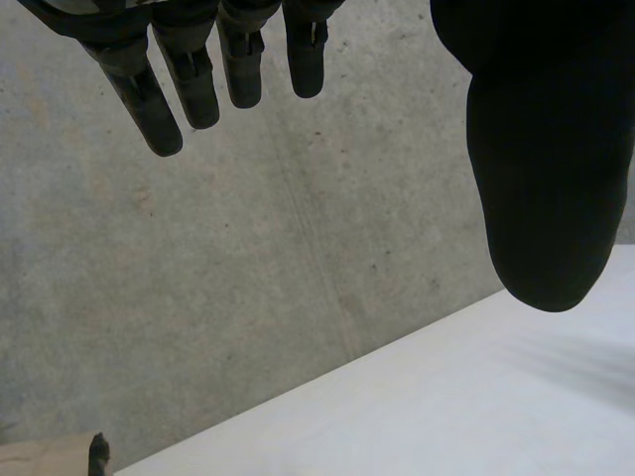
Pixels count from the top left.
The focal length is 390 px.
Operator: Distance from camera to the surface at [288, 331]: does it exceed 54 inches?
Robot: No
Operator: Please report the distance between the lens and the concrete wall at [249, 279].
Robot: 26.9 inches
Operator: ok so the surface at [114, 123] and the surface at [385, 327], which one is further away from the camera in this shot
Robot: The surface at [385, 327]
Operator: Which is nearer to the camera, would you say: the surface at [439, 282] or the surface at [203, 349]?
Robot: The surface at [203, 349]
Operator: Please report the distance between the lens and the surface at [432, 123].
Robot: 31.0 inches
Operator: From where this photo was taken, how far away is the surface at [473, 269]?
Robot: 32.0 inches
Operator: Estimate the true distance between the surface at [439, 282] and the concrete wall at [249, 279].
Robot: 15.0 inches
